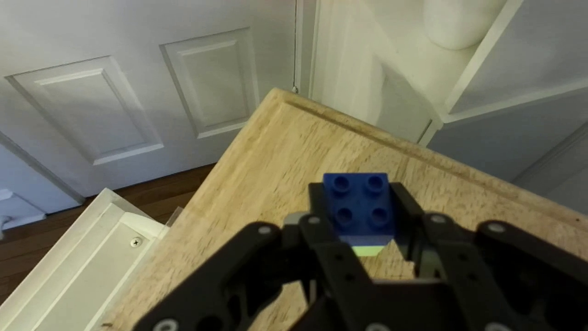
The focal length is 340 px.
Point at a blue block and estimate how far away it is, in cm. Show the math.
Pixel: (356, 191)
Opposite edges: (358, 173), (359, 245)
Apparent size = √((359 - 358)² + (245 - 173)²) = 72 px
Actual size ≈ 3.4 cm
Depth = focal length · actual size / apparent size = 340 · 3.4 / 72 = 16.1 cm
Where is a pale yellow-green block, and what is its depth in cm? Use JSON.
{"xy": [372, 252], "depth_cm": 16.8}
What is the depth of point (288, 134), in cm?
22.1
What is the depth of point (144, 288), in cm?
17.6
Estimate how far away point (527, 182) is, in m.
0.56
